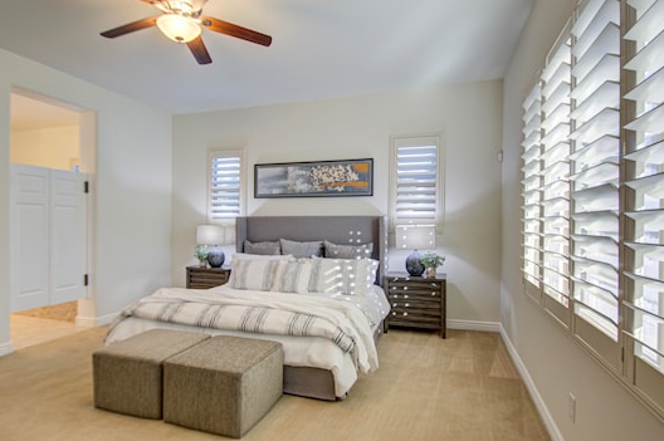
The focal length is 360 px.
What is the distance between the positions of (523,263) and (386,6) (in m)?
2.33

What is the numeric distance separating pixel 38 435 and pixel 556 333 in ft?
10.4

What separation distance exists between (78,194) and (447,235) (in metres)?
4.50

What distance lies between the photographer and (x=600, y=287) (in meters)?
1.44

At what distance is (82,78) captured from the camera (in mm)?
4207

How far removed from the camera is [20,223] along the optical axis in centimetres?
381

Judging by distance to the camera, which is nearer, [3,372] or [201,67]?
[3,372]

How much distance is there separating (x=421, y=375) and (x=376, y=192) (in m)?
2.31

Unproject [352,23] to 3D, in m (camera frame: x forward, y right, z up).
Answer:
(2.98, 0.18, 1.66)

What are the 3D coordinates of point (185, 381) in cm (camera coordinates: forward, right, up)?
(228, -91, -100)

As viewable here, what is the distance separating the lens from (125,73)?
405 cm

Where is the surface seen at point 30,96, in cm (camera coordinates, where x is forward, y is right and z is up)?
(389, -324, 134)

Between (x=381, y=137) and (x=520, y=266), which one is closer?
(x=520, y=266)

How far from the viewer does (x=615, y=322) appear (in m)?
1.32

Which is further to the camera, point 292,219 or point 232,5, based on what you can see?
point 292,219

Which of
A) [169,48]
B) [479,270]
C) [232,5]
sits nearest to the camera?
[232,5]

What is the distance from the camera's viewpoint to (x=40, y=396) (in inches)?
107

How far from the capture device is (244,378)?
7.19ft

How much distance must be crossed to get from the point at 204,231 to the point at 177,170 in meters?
1.30

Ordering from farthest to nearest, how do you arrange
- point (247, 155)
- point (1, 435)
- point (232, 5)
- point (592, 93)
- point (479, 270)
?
1. point (247, 155)
2. point (479, 270)
3. point (232, 5)
4. point (1, 435)
5. point (592, 93)

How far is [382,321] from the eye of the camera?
404 cm

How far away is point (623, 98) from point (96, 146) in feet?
16.8

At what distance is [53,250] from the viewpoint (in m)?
4.11
